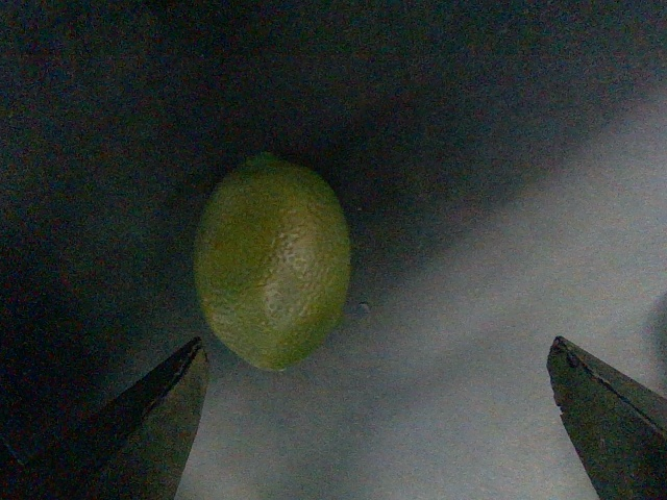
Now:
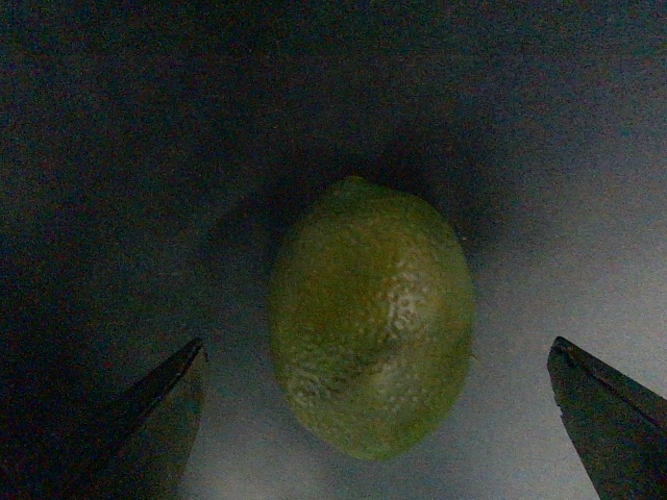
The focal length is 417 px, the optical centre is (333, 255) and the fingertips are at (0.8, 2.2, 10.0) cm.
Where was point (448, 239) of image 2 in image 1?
[327, 199]
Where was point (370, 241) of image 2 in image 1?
[264, 198]
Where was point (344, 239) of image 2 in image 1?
[242, 193]
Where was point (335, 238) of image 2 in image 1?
[236, 192]
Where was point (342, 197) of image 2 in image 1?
[251, 167]
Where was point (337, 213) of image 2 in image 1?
[243, 178]
